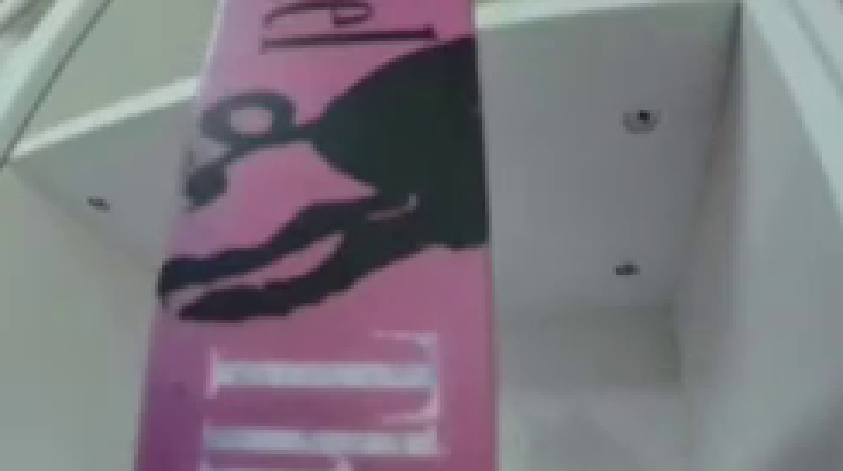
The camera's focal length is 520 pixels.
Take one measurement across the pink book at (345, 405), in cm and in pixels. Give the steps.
Physical span ≈ 4.4 cm
Edges: (142, 405), (497, 405)
Apparent span = 497 - 142 = 355 px
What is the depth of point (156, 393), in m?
0.06
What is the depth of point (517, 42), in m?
0.20
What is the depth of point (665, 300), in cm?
33.7
